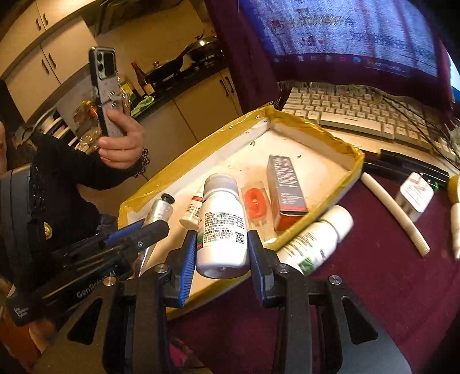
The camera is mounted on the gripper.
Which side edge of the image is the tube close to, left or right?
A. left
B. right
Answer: A.
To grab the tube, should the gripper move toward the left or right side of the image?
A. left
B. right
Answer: A.
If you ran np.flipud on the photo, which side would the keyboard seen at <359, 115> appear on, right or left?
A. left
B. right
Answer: B.
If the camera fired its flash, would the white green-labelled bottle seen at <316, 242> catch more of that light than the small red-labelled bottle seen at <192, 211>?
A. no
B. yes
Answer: B.
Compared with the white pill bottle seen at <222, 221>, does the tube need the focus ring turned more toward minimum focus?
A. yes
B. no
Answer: B.
